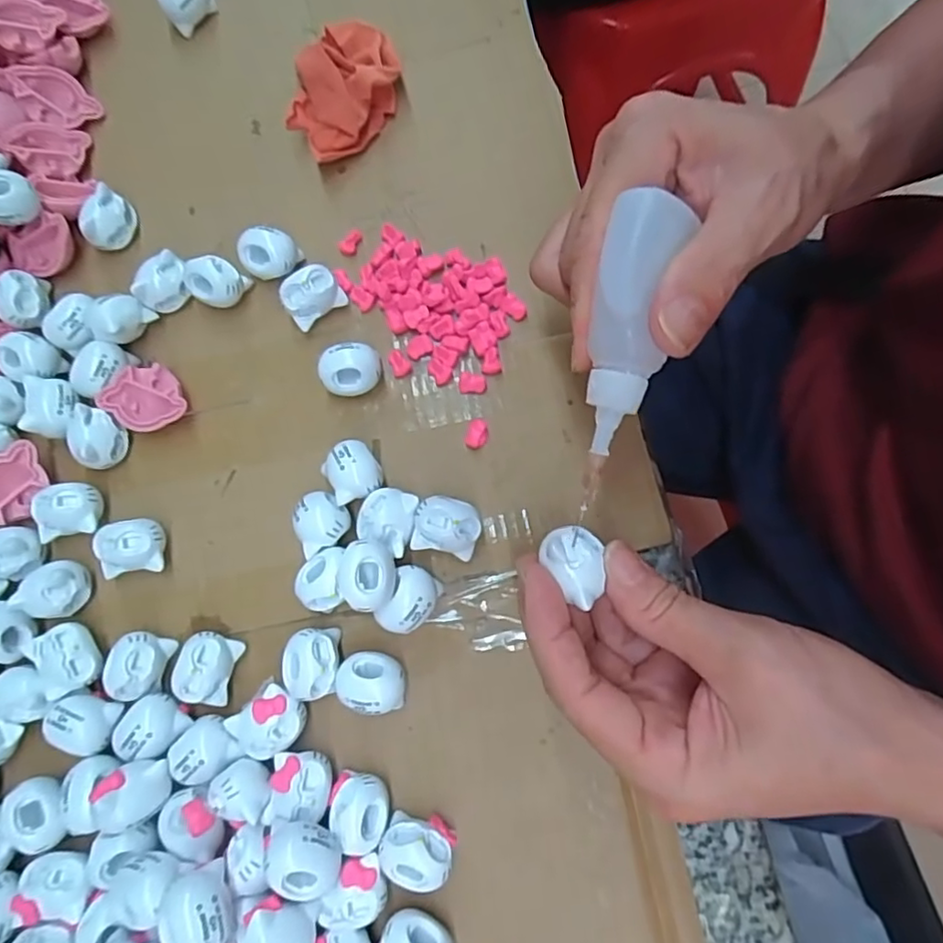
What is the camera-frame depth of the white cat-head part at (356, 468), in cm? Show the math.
Edges: (337, 443), (366, 497)
Actual size across the view ≈ 2.5 cm
Size in the image = √((366 − 337)² + (497 − 443)²) = 61 px
Focal length ≈ 620 px
Depth = focal length × actual size / size in the image = 620 × 2.5 / 61 = 25.4 cm
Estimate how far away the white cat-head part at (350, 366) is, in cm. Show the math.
Edges: (317, 369), (382, 369)
Actual size across the view ≈ 2.8 cm
Size in the image = 382 − 317 = 65 px
Depth = focal length × actual size / size in the image = 620 × 2.8 / 65 = 26.7 cm
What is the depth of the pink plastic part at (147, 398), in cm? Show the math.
Edges: (94, 400), (187, 401)
Actual size across the view ≈ 4.0 cm
Size in the image = √((187 − 94)² + (401 − 400)²) = 93 px
Depth = focal length × actual size / size in the image = 620 × 4.0 / 93 = 26.7 cm
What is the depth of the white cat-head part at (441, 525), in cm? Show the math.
Edges: (413, 520), (481, 535)
Actual size across the view ≈ 2.7 cm
Size in the image = √((481 − 413)² + (535 − 520)²) = 70 px
Depth = focal length × actual size / size in the image = 620 × 2.7 / 70 = 23.9 cm
